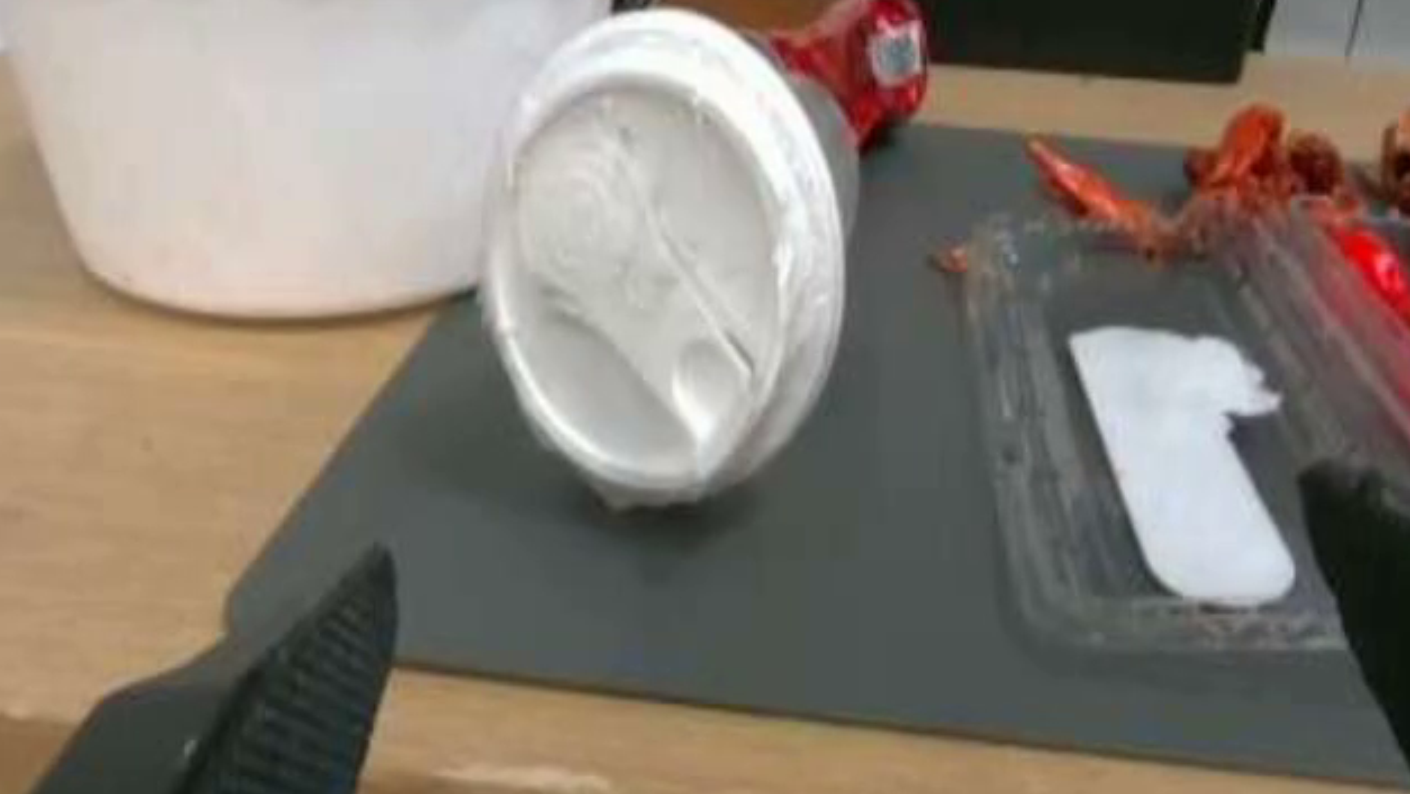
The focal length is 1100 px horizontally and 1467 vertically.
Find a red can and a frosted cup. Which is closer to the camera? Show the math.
Red can: pixel (853, 52), depth ≈ 48.7 cm
Frosted cup: pixel (675, 255), depth ≈ 24.5 cm
Compare the depths: 24.5 < 48.7
Closer to the camera: frosted cup
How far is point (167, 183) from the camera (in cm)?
33.6
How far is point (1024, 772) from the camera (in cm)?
21.6
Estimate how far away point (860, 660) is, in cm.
23.9
